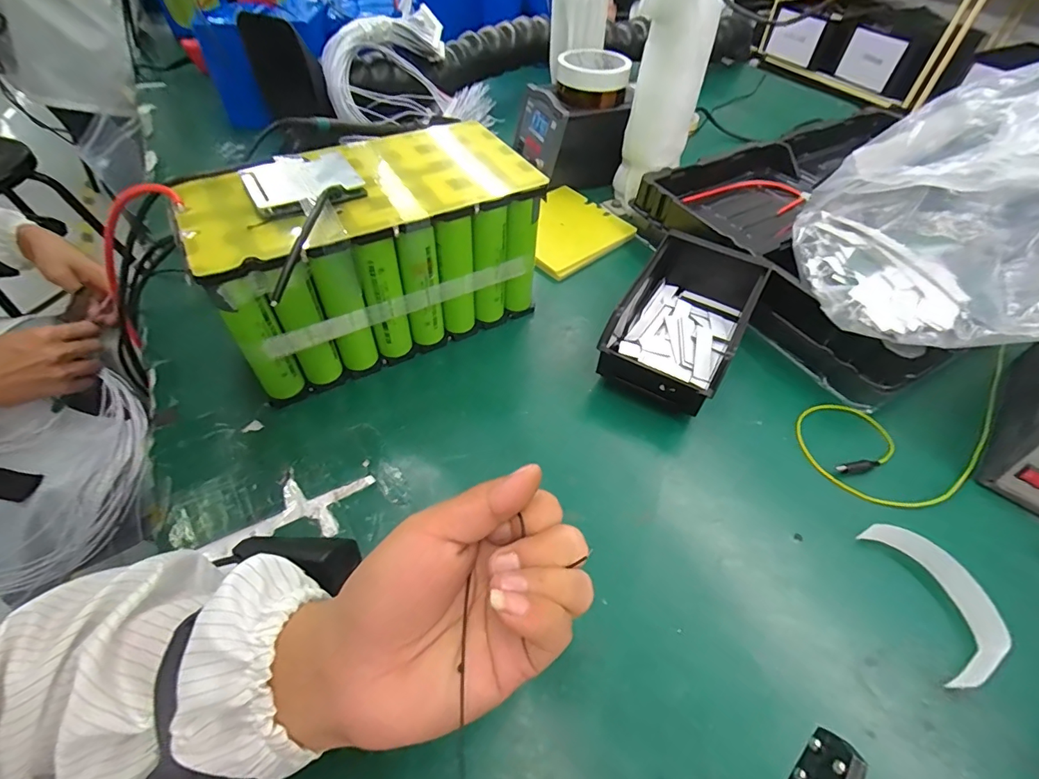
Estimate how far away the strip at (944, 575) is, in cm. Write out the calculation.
Edge pixels: (878, 523), (977, 688)
Physical size ≈ 13.0 cm
Apparent size = √((977 - 878)² + (688 - 523)²) = 192 px
Focal length ≈ 470 px
Depth = focal length × physical size / apparent size = 470 × 13.0 / 192 = 31.8 cm
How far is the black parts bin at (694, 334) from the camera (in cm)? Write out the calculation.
Edge pixels: (714, 244), (646, 395)
Physical size ≈ 16.3 cm
Apparent size = √((714 - 646)² + (395 - 244)²) = 166 px
Depth = focal length × physical size / apparent size = 470 × 16.3 / 166 = 46.2 cm
